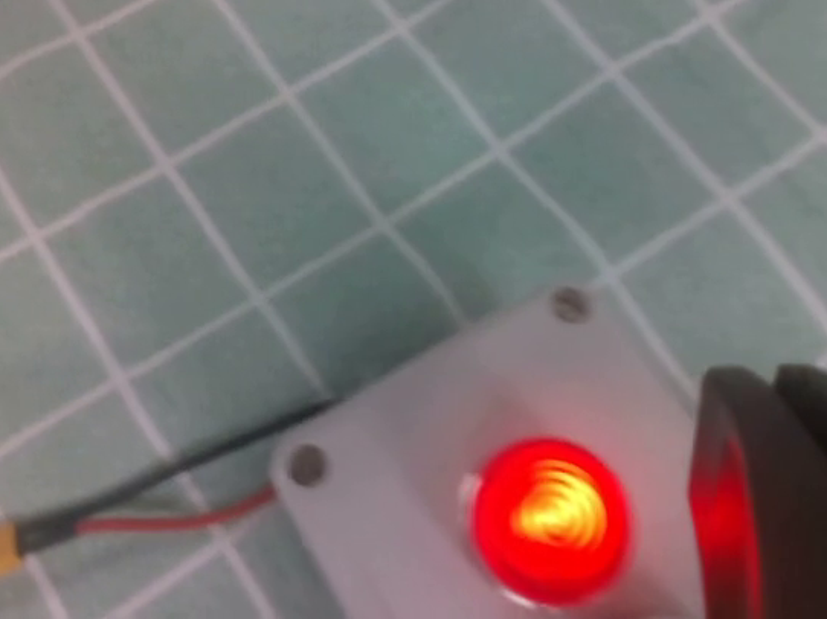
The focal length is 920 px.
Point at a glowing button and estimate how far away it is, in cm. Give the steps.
Pixel: (551, 517)
Opposite edges: (472, 522), (629, 522)
Size in pixels = 629 - 472 = 157 px
True size ≈ 2.6 cm
Distance = focal length * true size / size in pixels = 920 * 2.6 / 157 = 15.2 cm
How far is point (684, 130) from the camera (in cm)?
26.3
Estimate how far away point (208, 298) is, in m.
0.244
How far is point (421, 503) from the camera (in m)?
0.164
